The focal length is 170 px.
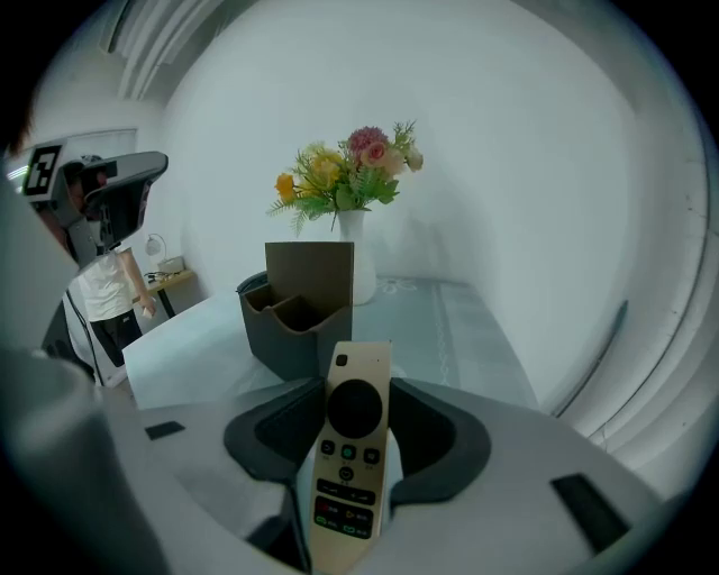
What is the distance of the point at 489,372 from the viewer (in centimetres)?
17.9

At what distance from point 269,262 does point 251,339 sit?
0.372ft

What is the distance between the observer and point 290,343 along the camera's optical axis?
15.2cm

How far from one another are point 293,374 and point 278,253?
149 mm

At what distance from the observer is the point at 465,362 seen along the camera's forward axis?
0.660ft

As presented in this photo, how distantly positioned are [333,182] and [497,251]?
0.445m

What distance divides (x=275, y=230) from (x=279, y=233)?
0.064 feet

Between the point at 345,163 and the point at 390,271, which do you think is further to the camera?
the point at 390,271

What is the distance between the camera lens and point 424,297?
0.389 meters

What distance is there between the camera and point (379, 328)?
287 mm

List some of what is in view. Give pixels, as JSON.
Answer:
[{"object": "pale remote control", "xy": [351, 473]}, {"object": "dark two-compartment holder", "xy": [294, 327]}]

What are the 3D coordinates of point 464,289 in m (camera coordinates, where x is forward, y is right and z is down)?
(0.417, 0.284, -0.005)

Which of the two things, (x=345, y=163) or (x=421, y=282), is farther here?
(x=421, y=282)

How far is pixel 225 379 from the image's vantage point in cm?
18.2

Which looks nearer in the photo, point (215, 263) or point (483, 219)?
point (483, 219)

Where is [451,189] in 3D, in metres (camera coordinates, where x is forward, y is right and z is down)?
(0.370, 0.237, -0.264)

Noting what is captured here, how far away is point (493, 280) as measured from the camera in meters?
0.414

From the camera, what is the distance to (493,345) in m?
0.222
